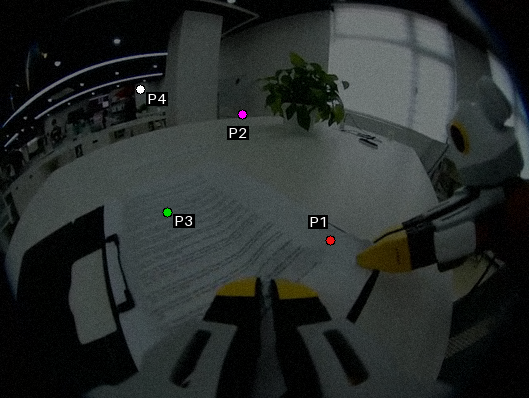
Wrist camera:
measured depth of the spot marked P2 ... 2.98 m
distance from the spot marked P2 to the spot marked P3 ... 3.24 m
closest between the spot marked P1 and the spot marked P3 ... the spot marked P1
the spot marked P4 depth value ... 4.07 m
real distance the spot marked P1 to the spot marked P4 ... 7.22 m
